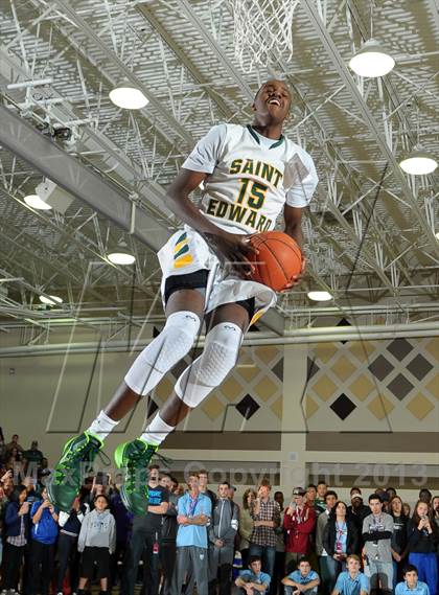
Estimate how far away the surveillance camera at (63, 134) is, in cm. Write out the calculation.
Opposite edges: (52, 133), (72, 133)
True size ≈ 30.3 cm
Size in the image = 72 - 52 = 20 px
Focal length ≈ 850 px
Depth = focal length × true size / size in the image = 850 × 30.3 / 20 = 1287.8 cm
